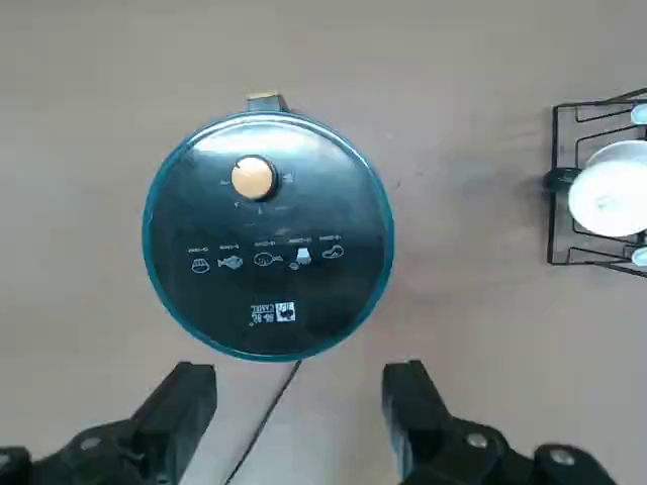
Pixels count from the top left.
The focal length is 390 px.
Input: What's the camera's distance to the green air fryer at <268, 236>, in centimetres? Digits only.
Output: 31.9
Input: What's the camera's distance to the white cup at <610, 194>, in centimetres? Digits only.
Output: 42.8
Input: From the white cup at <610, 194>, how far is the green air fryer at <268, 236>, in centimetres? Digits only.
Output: 38.0
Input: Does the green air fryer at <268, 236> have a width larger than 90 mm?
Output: Yep.
